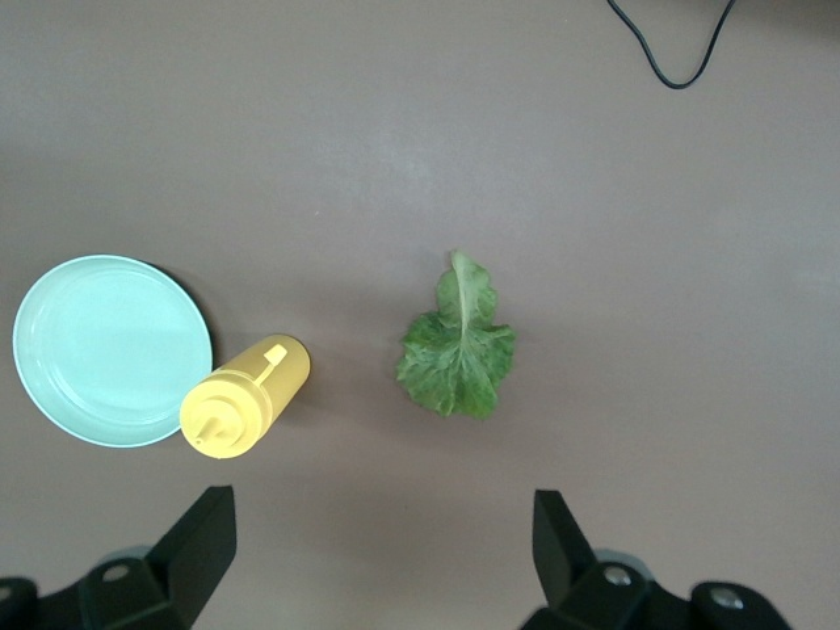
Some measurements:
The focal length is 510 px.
Seen from in front of a backlit sign showing this photo, does the green lettuce leaf appear to the left or right of the yellow squeeze bottle near (x=234, y=406)?
A: right B: left
A
Which sits closer to the frame's right border: the green lettuce leaf or the yellow squeeze bottle near (x=234, y=406)?
A: the green lettuce leaf B: the yellow squeeze bottle
A
